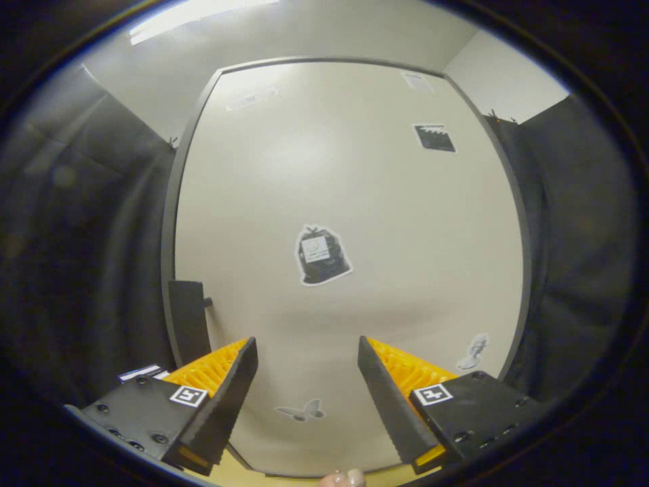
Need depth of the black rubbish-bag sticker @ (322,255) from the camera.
Looks like 19.7 centimetres.

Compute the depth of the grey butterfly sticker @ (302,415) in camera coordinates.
Looks like 16.6 centimetres.

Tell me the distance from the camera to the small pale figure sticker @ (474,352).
15.5 centimetres or so.

